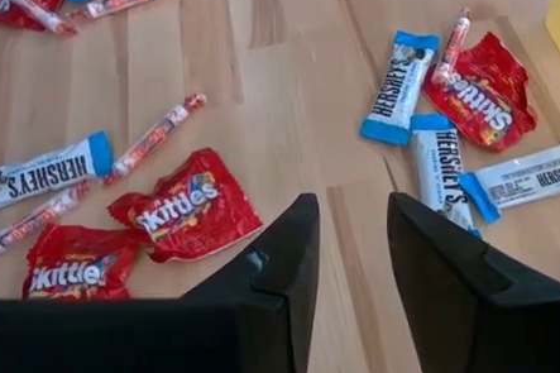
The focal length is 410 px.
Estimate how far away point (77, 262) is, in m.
0.24
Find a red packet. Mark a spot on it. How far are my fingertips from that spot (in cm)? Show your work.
Where the fingertips would meet: pixel (362, 215), depth ≈ 10.9 cm
Red packet: pixel (482, 99), depth ≈ 28.7 cm
Forward = object depth - fingertip depth = 28.7 - 10.9 = 17.8 cm
Right of the fingertips ≈ 10.1 cm
Down from the fingertips ≈ -5.1 cm
Straight-line distance = sqrt(forward^2 + right^2 + down^2) = sqrt(17.8^2 + 10.1^2 + (-5.1)^2) = 21.1 cm
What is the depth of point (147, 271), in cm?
25.4
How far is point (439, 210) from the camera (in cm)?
25.3
